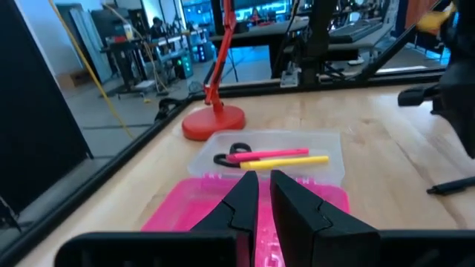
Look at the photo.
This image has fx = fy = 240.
To nest the dark pen at 444,189 onto the yellow pen at 260,165, which horizontal direction must the dark pen at 444,189 move as the camera sees it: left or right?
A. right
B. left
B.
Turning the picture a quarter turn counterclockwise, is the dark pen at 444,189 then above or below the yellow pen at 260,165?
A. below
B. above
B.
